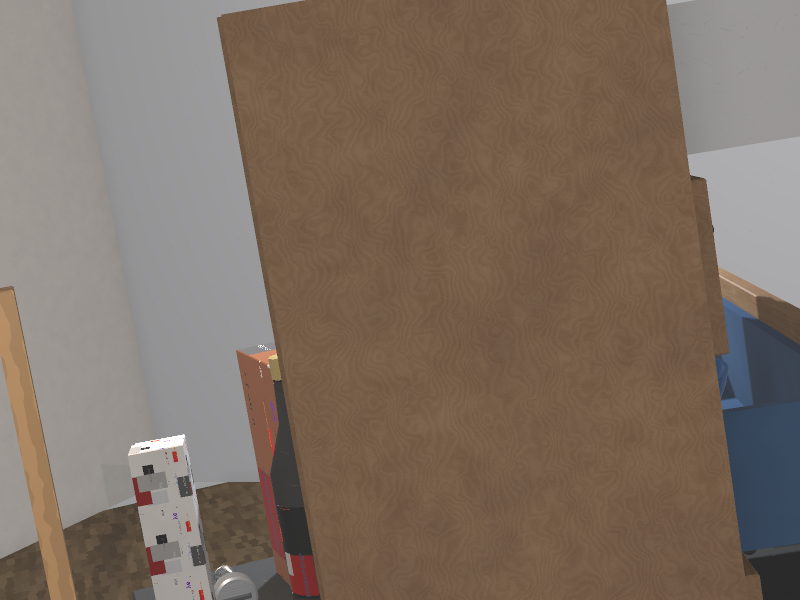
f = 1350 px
camera depth of the bolt at 233,585 = 115.8 cm
the point at 163,484 to the bolt at 233,585 straight line = 14.7 cm
camera range to the point at 163,484 = 106.0 cm
more remote of the point at 749,384 and the point at 429,590 = the point at 749,384
the point at 749,451 distance from viewpoint = 76.0 cm
